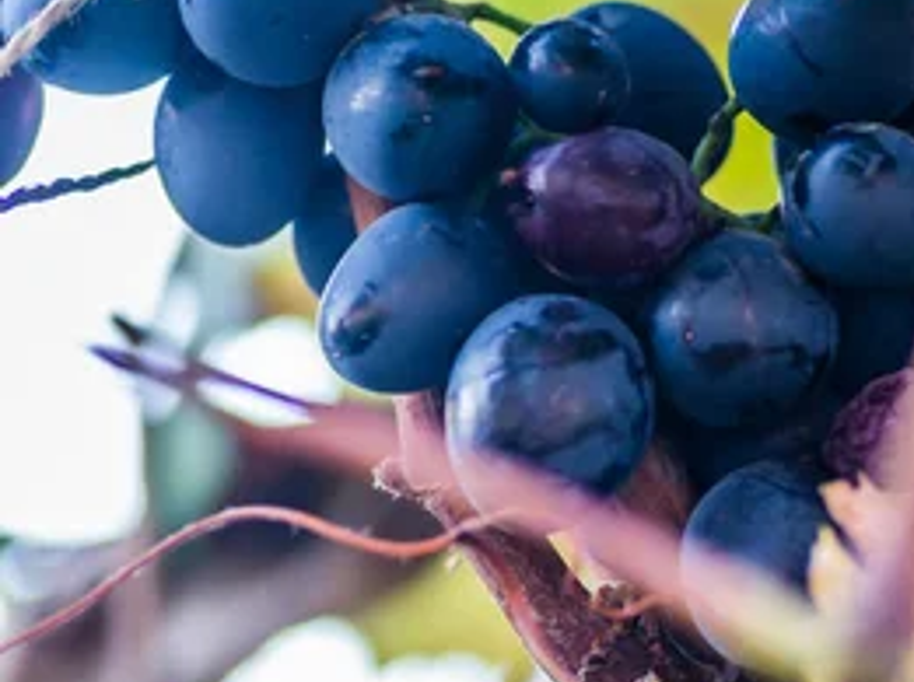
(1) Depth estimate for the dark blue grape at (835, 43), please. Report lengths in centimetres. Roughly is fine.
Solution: 30
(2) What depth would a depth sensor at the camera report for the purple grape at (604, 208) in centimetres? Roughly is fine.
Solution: 29
